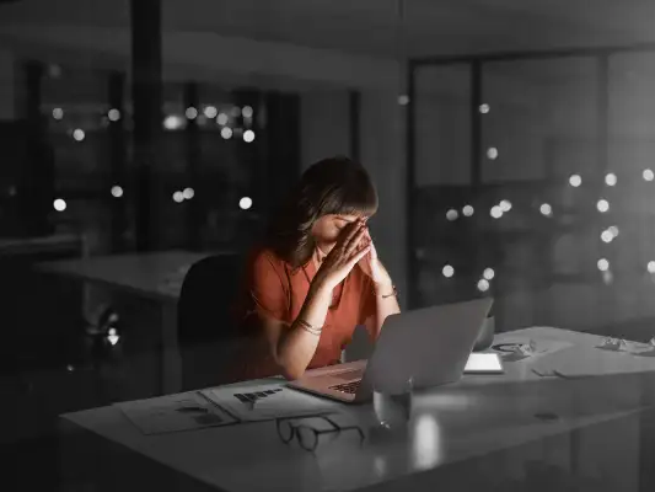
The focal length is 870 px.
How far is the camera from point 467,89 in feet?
14.4

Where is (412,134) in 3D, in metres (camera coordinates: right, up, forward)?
(0.43, 0.57, 4.44)

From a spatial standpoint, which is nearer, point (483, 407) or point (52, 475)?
point (483, 407)

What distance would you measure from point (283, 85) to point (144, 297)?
1641mm

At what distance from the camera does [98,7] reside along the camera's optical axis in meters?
3.52

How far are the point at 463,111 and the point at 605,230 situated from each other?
952 millimetres

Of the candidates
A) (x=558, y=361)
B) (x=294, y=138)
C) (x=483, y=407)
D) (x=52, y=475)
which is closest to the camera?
(x=483, y=407)

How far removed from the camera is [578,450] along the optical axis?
155 centimetres

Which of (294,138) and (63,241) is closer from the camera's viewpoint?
(63,241)

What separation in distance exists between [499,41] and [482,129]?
450 millimetres

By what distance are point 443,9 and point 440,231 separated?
3.70 ft

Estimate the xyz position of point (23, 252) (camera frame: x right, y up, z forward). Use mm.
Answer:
(-1078, -24, 3099)

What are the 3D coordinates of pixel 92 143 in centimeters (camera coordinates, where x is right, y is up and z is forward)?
(-99, 43, 367)

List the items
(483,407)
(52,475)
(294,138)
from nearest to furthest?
1. (483,407)
2. (52,475)
3. (294,138)

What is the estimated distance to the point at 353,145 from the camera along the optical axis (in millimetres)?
4195

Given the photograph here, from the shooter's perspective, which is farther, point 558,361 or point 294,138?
point 294,138

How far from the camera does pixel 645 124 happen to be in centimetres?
426

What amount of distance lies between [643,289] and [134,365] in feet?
8.25

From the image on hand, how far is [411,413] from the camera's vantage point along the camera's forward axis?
1.47 metres

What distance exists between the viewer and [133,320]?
3.70 meters

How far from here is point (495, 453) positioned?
1.34 meters

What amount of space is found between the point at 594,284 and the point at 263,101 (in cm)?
191

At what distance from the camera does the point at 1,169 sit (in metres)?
3.35
